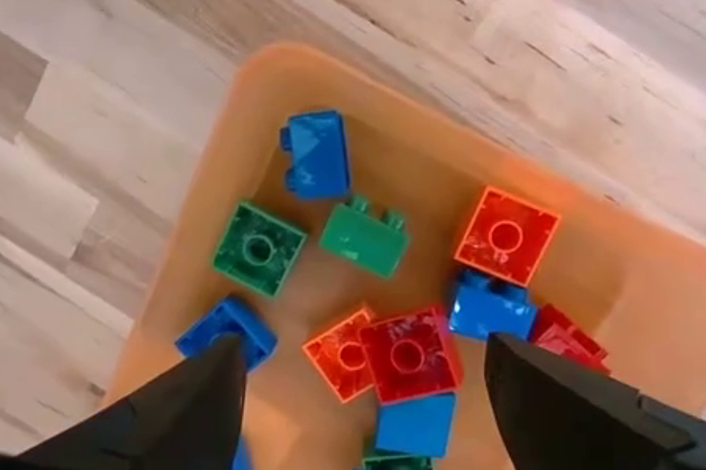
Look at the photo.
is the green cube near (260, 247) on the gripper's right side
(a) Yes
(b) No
(b)
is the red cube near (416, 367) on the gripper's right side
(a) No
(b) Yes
(b)
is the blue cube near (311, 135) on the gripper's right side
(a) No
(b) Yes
(a)
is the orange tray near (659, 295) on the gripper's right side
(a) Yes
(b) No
(a)
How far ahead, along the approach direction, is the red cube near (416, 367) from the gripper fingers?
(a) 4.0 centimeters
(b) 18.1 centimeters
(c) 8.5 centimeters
(c)
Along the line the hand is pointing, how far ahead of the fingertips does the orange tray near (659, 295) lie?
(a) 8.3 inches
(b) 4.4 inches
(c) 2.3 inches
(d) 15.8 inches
(b)
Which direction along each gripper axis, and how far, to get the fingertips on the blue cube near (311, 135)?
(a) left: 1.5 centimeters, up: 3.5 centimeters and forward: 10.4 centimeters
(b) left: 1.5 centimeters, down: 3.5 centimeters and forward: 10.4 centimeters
(a)
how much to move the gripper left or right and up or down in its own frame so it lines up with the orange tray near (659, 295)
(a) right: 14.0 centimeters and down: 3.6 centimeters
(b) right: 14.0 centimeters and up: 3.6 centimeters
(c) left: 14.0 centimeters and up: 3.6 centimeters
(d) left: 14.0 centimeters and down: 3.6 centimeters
(a)
